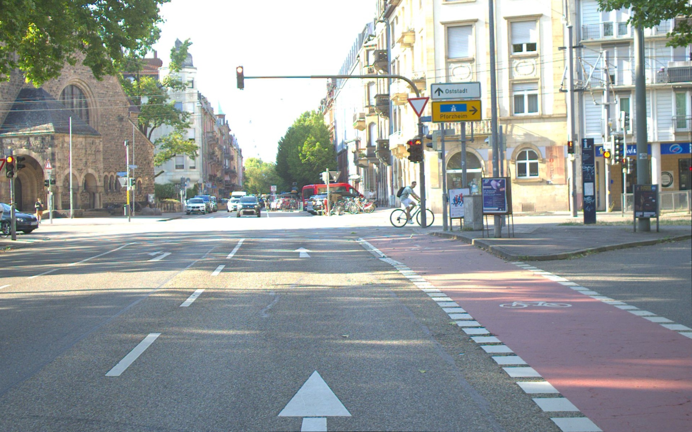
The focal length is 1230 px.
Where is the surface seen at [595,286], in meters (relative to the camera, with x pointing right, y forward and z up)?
(3.68, 18.03, -1.09)

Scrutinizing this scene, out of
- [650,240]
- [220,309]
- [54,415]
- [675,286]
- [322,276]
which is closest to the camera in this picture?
[54,415]

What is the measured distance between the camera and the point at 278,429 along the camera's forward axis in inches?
307

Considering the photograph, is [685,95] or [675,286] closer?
[675,286]

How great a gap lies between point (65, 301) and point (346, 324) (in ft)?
17.8

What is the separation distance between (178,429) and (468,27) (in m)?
68.5

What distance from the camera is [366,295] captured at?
56.0ft

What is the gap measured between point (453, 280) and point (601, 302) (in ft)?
13.5

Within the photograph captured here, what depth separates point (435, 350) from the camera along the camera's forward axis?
1133 centimetres

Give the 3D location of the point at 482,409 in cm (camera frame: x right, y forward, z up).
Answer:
(95, 848, -135)

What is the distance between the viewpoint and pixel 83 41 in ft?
158

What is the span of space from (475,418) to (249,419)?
4.86 feet

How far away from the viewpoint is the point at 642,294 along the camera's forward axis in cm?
1690

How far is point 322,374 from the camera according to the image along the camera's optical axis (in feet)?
32.6

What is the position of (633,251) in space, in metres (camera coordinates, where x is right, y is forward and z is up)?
(6.05, 25.79, -0.83)

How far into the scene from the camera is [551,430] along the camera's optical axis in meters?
7.78

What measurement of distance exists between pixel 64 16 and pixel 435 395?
4041 cm

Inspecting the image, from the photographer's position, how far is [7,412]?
27.4 ft

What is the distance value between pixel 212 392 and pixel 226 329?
410cm

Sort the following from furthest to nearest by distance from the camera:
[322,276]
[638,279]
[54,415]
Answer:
[322,276]
[638,279]
[54,415]

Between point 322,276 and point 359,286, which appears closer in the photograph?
point 359,286

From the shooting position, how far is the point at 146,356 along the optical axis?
11.0 metres

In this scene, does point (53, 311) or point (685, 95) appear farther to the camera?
point (685, 95)
